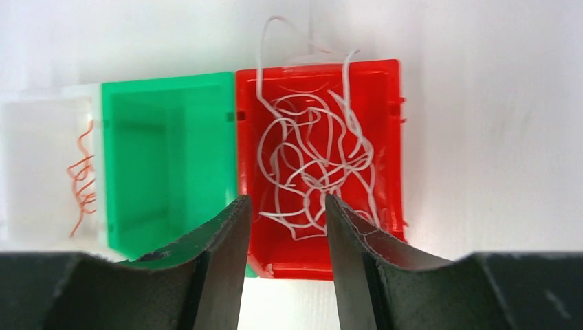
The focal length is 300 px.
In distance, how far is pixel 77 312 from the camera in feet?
0.109

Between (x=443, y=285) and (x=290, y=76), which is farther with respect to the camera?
(x=290, y=76)

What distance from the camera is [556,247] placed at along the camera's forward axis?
0.256 m

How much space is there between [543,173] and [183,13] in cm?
38.1

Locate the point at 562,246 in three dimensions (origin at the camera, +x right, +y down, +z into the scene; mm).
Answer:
(235, 69, 255)

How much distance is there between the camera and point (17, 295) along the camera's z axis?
1.24 inches

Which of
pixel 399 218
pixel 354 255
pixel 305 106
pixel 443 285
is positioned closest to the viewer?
pixel 443 285

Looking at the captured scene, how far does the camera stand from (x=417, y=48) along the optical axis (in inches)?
10.74

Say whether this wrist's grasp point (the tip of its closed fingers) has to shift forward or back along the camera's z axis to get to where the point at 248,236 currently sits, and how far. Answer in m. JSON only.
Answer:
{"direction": "back", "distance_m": 0.020}

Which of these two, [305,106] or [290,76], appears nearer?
[290,76]

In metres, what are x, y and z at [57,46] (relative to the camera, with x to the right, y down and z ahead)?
(-0.278, -0.143, 0.352)

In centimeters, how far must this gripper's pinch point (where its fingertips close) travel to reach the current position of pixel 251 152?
9.1

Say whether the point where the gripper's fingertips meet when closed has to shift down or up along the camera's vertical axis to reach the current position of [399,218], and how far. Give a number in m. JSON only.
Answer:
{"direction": "down", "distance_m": 0.021}

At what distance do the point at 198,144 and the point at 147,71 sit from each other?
10.3 centimetres

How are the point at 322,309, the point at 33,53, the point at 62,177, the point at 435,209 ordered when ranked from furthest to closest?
the point at 33,53 → the point at 62,177 → the point at 322,309 → the point at 435,209

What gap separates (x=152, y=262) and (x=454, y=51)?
0.297m

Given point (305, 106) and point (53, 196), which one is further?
point (53, 196)

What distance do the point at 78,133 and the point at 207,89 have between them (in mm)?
207

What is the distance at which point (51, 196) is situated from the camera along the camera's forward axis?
0.316m

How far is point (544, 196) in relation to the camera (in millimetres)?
256

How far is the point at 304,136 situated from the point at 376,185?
8.0cm

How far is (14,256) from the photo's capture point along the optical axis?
3.5 centimetres

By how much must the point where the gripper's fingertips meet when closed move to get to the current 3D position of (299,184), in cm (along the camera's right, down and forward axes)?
(1.1, 0.1, 13.6)

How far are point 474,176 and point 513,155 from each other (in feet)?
0.119

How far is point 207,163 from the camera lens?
31.6cm

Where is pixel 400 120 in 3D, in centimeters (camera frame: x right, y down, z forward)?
(7.7, -3.2, 20.6)

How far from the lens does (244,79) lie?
224 millimetres
